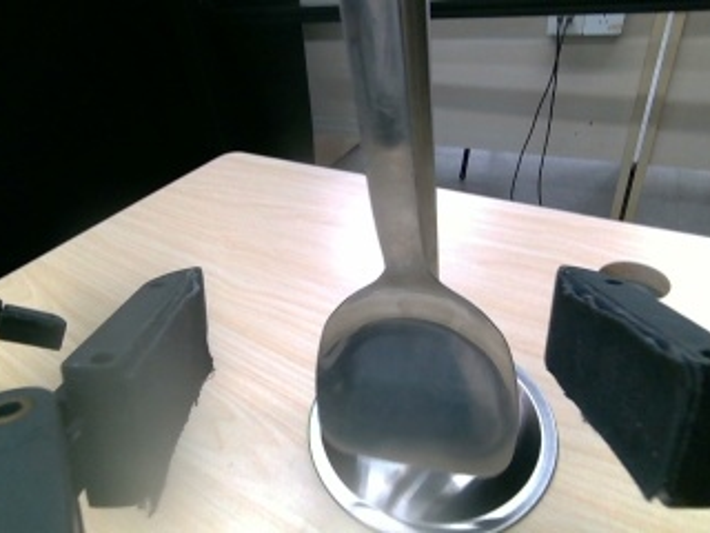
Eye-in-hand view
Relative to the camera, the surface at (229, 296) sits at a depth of 1.4 ft.
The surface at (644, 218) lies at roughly 5.0 ft from the camera.
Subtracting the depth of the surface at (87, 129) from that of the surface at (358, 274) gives -2.6 ft.
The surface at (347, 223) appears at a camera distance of 1.7 ft.
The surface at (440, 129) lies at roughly 5.4 ft from the camera.
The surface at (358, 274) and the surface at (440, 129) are 4.3 ft apart.
